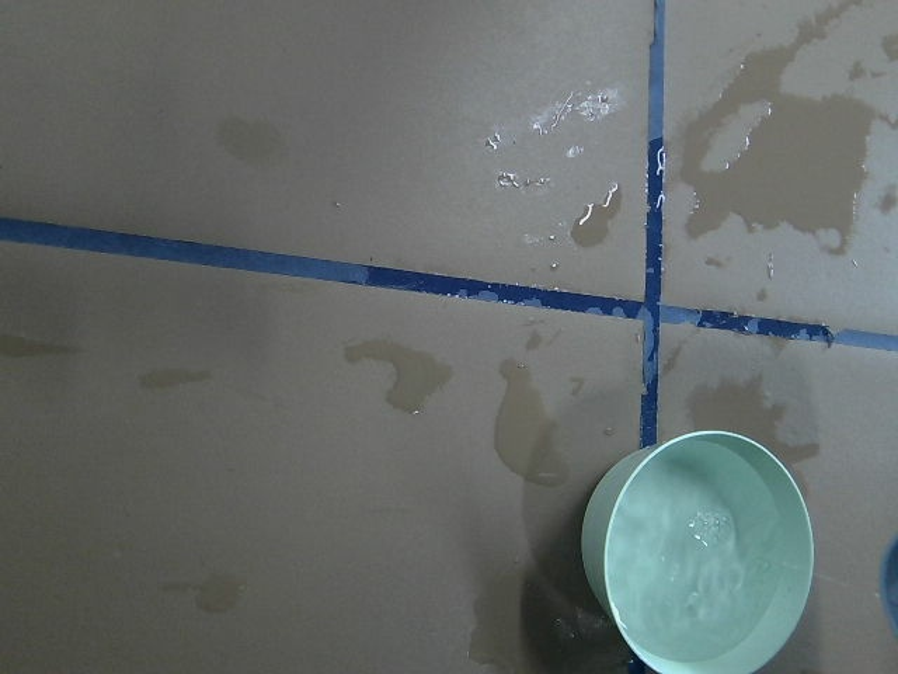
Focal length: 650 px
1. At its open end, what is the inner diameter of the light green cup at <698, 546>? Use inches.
Around 4.5 in.
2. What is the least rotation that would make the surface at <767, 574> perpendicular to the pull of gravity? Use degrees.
Around 66 degrees.
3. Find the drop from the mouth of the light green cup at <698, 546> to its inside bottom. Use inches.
Around 1.4 in.
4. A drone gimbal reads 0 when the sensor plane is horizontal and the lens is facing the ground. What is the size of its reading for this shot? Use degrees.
Around 18 degrees.
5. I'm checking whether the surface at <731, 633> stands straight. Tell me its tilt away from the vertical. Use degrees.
Around 26 degrees.
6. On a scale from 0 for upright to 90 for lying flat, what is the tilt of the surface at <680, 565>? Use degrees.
Around 87 degrees.
